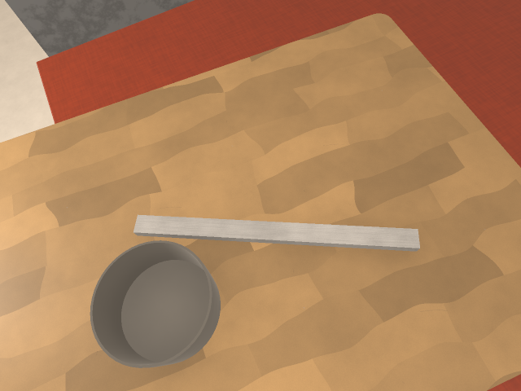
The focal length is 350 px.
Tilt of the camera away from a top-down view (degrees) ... 26
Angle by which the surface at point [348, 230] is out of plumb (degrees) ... 90
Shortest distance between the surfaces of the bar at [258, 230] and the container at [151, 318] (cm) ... 2.1
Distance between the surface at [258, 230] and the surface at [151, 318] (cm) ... 12.8
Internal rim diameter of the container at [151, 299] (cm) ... 9.5
